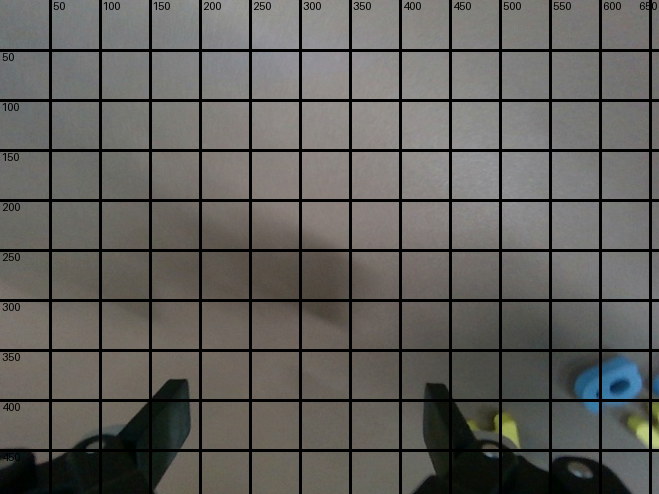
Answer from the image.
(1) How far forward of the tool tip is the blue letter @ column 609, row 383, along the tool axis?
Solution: 5.8 centimeters
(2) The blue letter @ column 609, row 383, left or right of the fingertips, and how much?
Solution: Right by 16.6 centimeters
